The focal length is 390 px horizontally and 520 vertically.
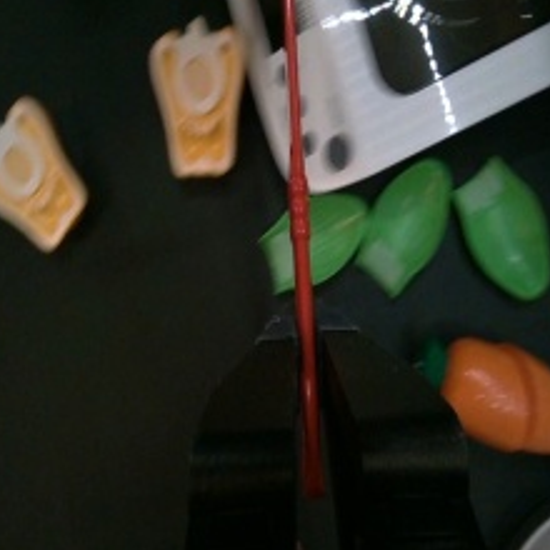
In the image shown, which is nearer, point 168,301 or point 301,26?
point 301,26

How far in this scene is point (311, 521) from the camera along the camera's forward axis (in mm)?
217

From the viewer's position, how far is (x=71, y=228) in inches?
9.58

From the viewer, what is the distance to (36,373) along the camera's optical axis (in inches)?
9.64

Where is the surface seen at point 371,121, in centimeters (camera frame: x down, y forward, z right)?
(-5.7, 19.1, 4.7)

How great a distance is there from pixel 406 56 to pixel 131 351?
7.65 inches

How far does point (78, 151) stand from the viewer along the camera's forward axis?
24.9 cm

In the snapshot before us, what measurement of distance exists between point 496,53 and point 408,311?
0.341 feet

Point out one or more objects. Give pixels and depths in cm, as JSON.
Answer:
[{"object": "stove", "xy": [441, 68], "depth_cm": 18.4}, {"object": "carrot", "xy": [523, 398], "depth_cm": 18.4}]

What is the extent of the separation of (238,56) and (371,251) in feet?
0.352

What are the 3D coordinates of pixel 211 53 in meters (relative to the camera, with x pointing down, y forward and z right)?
(-0.091, 0.215, -0.035)

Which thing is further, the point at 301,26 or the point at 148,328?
the point at 148,328

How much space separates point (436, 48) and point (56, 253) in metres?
0.234

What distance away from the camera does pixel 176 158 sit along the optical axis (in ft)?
0.737

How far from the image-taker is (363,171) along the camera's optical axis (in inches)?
7.61

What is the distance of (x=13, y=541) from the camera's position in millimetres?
241

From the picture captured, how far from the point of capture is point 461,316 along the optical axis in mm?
211
